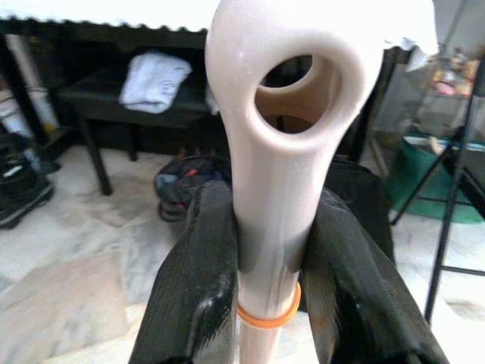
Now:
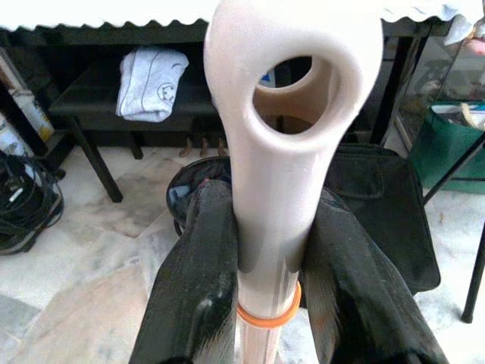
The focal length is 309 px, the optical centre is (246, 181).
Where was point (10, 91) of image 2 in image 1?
[24, 86]
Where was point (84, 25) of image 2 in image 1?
[105, 23]
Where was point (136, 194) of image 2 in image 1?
[125, 190]
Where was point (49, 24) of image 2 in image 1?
[76, 20]
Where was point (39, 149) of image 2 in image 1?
[41, 139]
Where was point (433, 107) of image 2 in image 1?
[406, 138]
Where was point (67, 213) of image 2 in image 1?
[56, 200]
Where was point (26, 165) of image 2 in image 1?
[26, 147]
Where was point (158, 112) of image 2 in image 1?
[157, 104]
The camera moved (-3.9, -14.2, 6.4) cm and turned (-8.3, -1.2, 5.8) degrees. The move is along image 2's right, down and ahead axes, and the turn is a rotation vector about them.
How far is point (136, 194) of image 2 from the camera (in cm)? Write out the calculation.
In image 1: (125, 190)
Lens distortion: small
Corrected for the turn = (125, 190) rotated by (8.3, 1.2, -5.8) degrees = (131, 157)
Shift in y = 157 − 194 = -37 px
Pixels from centre = 157 − 181 = -24 px
Depth = (focal length × move down − pixels from centre × move ahead) ÷ shift = (309 × (-14.2) − (-24) × 6.4) ÷ (-37) = (-4387.8 − (-153.6)) ÷ (-37) = -4234.2 ÷ (-37) = 114.4 cm
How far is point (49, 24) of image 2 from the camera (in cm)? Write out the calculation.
In image 1: (76, 20)
Lens distortion: small
Corrected for the turn = (76, 20) rotated by (8.3, 1.2, -5.8) degrees = (51, -19)
Shift in y = -19 − 24 = -43 px
Pixels from centre = -19 − 181 = -200 px
Depth = (focal length × move down − pixels from centre × move ahead) ÷ shift = (309 × (-14.2) − (-200) × 6.4) ÷ (-43) = (-4387.8 − (-1280)) ÷ (-43) = -3107.8 ÷ (-43) = 72.3 cm
